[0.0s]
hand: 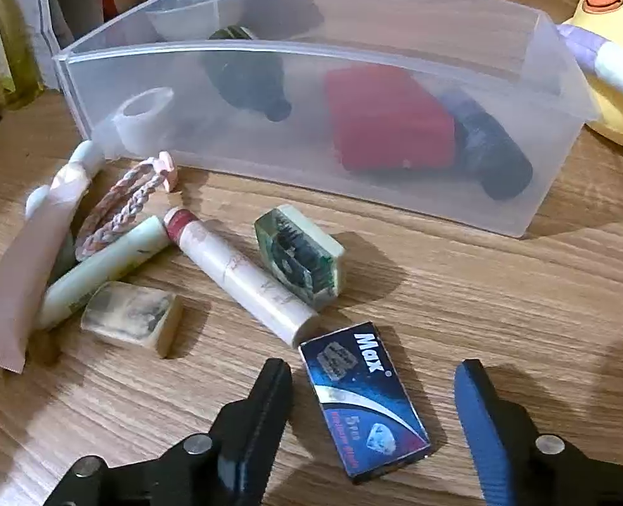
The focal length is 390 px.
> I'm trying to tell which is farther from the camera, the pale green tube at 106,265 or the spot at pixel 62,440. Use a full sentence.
Measured from the camera, the farther of the pale green tube at 106,265 and the spot at pixel 62,440 is the pale green tube at 106,265.
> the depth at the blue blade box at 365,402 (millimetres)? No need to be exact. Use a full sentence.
The blue blade box at 365,402 sits 114 mm from the camera.
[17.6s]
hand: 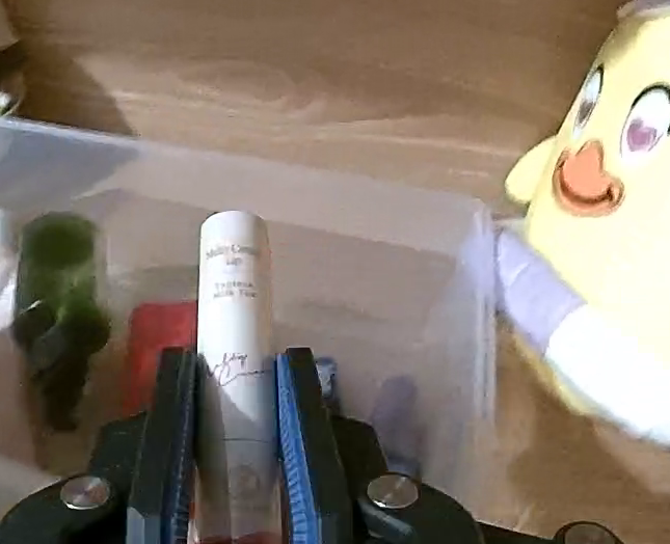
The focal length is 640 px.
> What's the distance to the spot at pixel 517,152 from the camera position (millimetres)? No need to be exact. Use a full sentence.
The distance between the camera and the spot at pixel 517,152 comes out to 342 mm.
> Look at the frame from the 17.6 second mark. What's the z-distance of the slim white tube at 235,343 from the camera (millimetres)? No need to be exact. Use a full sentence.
The camera is separated from the slim white tube at 235,343 by 118 mm.
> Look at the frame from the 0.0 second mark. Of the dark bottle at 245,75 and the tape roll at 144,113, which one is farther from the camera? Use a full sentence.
Between the tape roll at 144,113 and the dark bottle at 245,75, the object deeper in the scene is the tape roll.
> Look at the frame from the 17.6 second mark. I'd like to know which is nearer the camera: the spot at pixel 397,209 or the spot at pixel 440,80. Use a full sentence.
From the camera's viewpoint, the closer of the spot at pixel 397,209 and the spot at pixel 440,80 is the spot at pixel 397,209.
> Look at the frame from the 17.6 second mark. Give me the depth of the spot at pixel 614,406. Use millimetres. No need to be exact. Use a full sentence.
Looking through the camera, the spot at pixel 614,406 is about 193 mm away.
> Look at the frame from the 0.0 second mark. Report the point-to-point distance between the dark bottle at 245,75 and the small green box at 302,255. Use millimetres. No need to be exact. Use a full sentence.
The real-world distance between the dark bottle at 245,75 and the small green box at 302,255 is approximately 76 mm.
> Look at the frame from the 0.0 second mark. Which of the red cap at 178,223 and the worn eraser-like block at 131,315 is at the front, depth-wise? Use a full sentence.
Comparing how far the red cap at 178,223 and the worn eraser-like block at 131,315 are from the camera, the nearer is the worn eraser-like block.
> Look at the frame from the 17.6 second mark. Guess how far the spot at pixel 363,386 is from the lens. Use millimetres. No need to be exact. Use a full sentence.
The depth of the spot at pixel 363,386 is 272 mm.
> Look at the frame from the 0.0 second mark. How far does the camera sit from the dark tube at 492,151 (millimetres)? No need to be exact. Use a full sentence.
Along the camera's viewing axis, the dark tube at 492,151 is 132 mm out.
